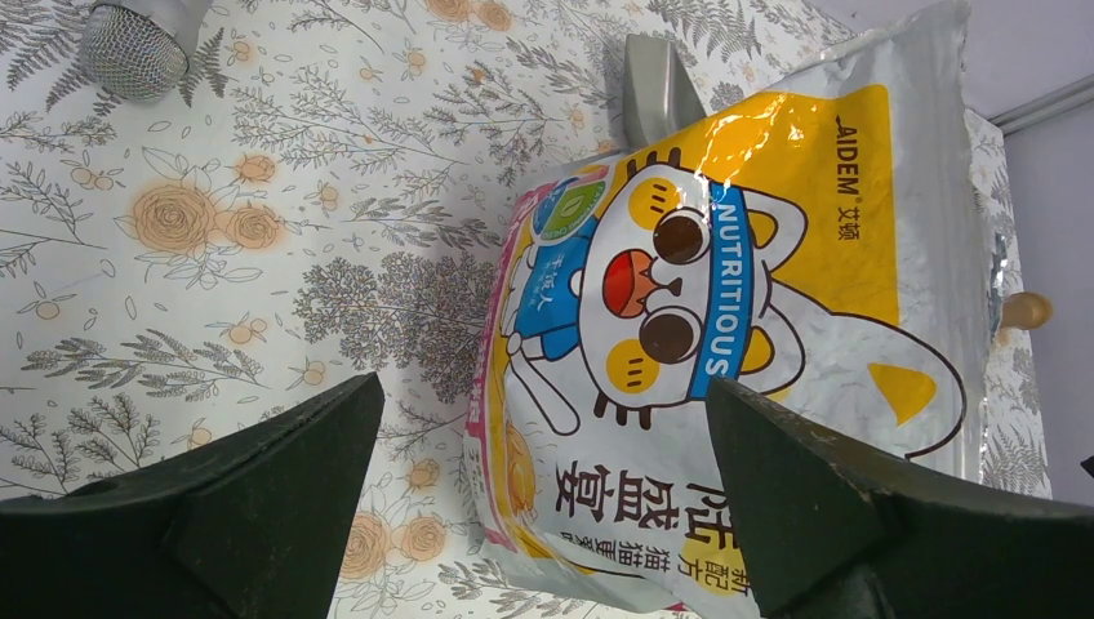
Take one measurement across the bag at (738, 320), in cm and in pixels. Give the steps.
Real size ≈ 21.8 cm
Edge pixels: (483, 344), (987, 297)
Apparent size = √((987 - 483)² + (344 - 297)²) = 506 px
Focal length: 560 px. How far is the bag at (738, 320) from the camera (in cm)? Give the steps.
Depth = focal length × real size / apparent size = 560 × 21.8 / 506 = 24.1 cm
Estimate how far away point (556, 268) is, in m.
0.266
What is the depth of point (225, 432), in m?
0.312
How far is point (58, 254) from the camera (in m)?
0.294
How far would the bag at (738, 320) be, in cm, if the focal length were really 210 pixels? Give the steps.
Depth = focal length × real size / apparent size = 210 × 21.8 / 506 = 9.0 cm
